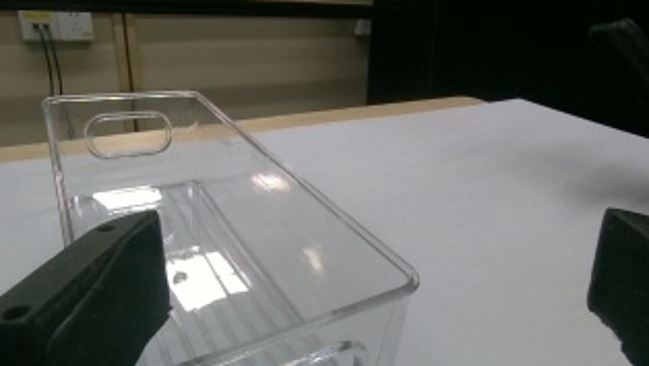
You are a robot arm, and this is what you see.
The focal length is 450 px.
Give the pixel coordinates of the bin.
=> [236, 251]
The spot at pixel [358, 85] vs the spot at pixel [199, 230]: is the first one farther from the camera? (yes/no)
=> Yes.
